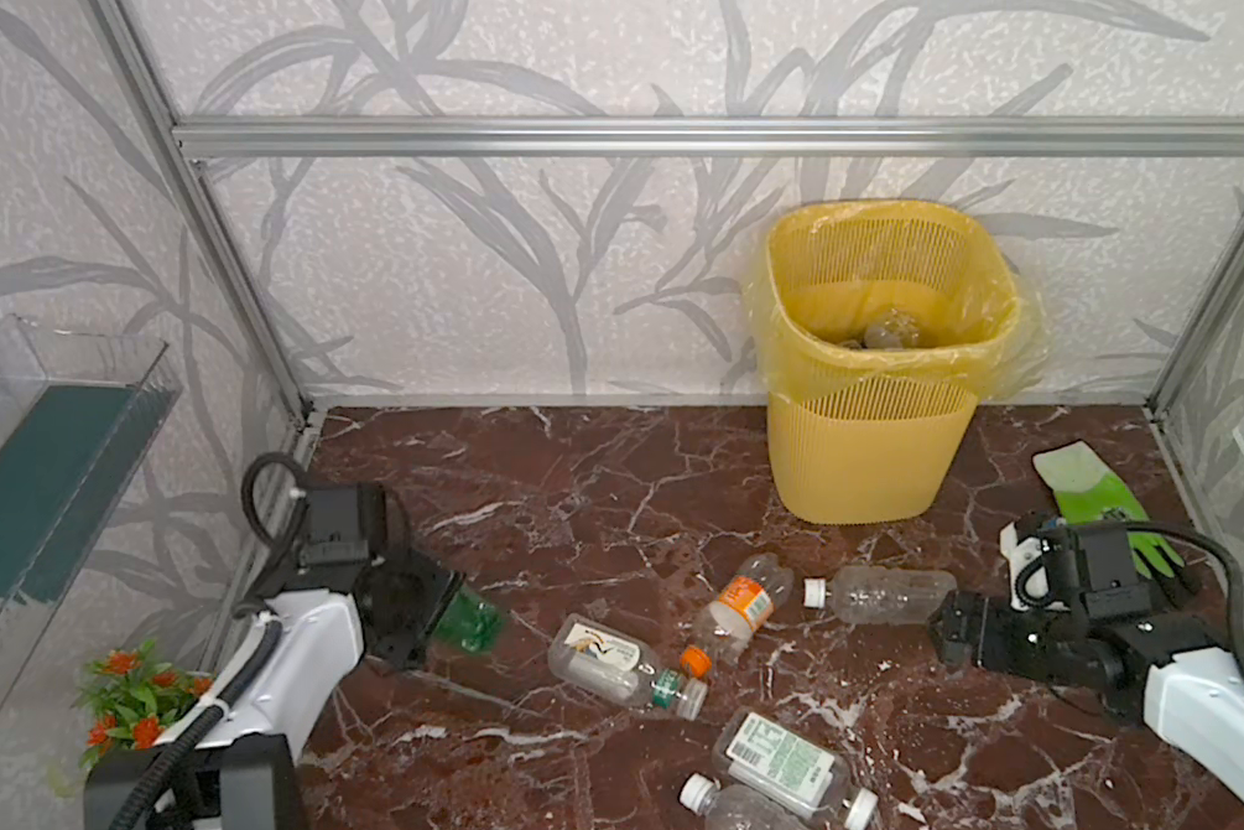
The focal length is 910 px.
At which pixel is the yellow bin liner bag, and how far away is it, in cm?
(841, 289), 109.7 cm
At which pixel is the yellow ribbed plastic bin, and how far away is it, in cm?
(890, 327), 108.1 cm
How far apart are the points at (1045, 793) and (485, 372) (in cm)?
85.9
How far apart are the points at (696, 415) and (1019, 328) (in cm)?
47.2
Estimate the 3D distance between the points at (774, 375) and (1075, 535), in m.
0.345
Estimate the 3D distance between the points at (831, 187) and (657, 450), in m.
0.392
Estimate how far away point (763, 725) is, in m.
0.900
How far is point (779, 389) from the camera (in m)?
0.933
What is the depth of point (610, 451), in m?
1.198
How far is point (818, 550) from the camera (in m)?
1.090
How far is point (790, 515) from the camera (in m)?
1.122
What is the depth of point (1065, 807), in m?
0.891
